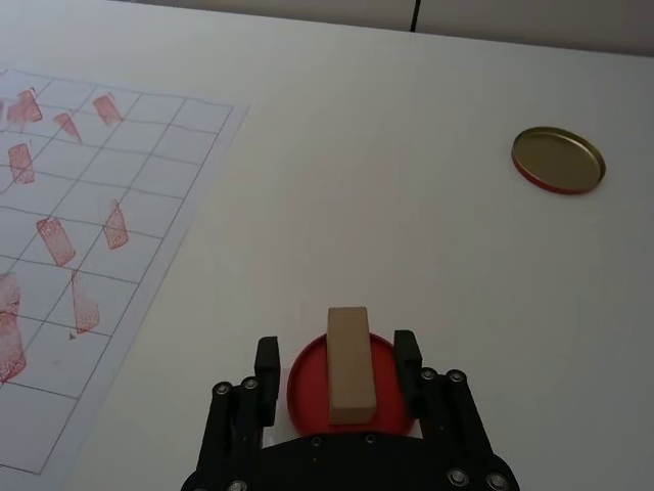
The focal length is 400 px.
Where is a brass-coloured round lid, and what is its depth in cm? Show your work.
Position in the image: (557, 158)
Opposite edges: (514, 139), (599, 181)
Size in the image = sqrt((599 - 514)^2 + (181 - 139)^2) = 95 px
Physical size ≈ 6.4 cm
Depth = focal length * physical size / size in the image = 400 * 6.4 / 95 = 26.9 cm
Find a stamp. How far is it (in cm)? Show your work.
Position in the image: (347, 362)
Opposite edges: (347, 307), (354, 424)
Size in the image = sqrt((354 - 347)^2 + (424 - 307)^2) = 117 px
Physical size ≈ 4.8 cm
Depth = focal length * physical size / size in the image = 400 * 4.8 / 117 = 16.4 cm
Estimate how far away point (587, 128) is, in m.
0.311
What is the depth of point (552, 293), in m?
0.238
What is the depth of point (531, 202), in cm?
27.2
